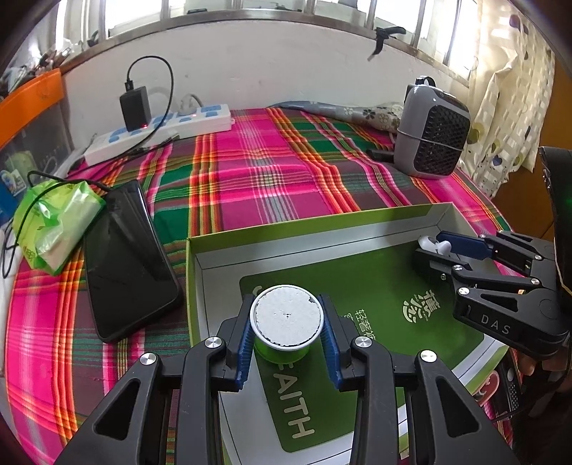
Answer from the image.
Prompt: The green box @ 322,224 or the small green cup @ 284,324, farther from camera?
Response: The green box.

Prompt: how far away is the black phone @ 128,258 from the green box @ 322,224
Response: ~146 millimetres.

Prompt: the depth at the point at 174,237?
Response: ~162 millimetres.

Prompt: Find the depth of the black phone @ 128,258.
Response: ~137 millimetres.

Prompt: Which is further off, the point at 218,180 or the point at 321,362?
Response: The point at 218,180.

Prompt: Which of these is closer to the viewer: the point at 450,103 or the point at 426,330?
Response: The point at 426,330.

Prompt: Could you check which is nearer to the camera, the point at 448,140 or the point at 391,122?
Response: The point at 448,140.

